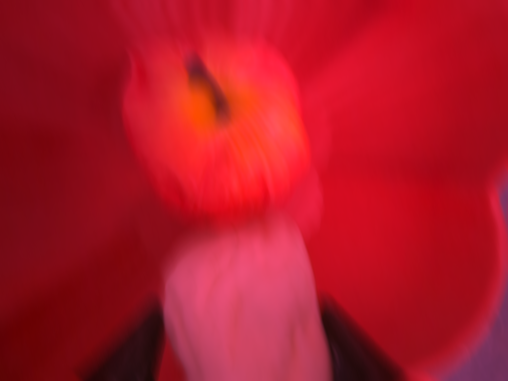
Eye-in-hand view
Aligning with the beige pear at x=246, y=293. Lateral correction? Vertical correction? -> right: 0.1 inches / up: 1.1 inches
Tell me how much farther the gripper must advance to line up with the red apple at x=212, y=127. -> 0.2 inches
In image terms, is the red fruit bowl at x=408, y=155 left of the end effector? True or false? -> false
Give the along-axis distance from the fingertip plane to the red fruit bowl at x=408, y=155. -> 1.7 inches
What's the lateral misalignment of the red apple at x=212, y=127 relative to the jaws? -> left: 0.3 inches
